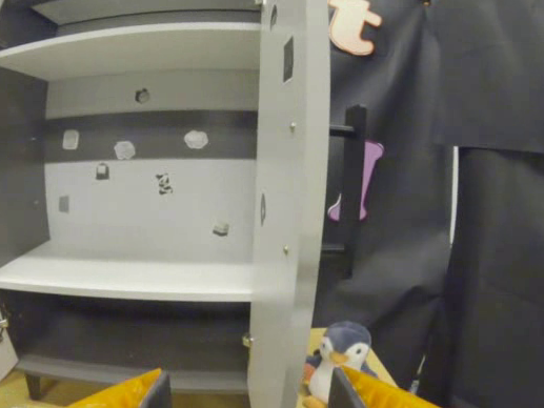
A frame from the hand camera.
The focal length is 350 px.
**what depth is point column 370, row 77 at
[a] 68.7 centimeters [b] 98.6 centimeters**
[b]

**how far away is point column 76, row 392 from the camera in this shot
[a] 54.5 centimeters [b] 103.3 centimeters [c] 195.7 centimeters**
[a]

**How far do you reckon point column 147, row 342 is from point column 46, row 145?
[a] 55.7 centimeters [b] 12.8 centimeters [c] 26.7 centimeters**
[a]

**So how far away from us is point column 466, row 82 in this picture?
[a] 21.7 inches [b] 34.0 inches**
[b]

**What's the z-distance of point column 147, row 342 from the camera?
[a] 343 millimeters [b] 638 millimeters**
[b]

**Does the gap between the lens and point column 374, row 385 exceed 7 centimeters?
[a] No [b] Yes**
[b]

